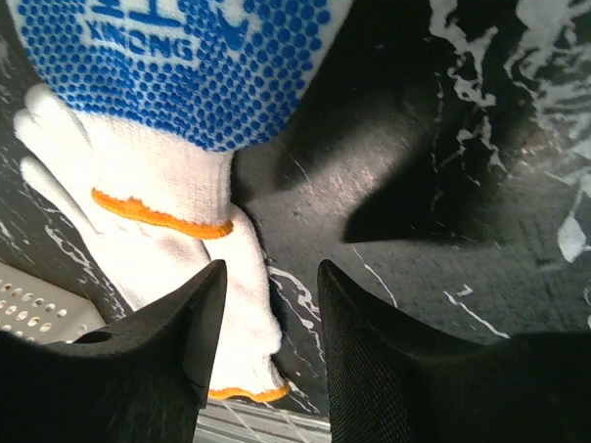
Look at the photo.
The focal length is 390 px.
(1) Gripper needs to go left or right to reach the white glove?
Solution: Left.
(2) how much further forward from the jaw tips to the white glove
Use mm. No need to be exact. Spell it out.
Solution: Forty millimetres.
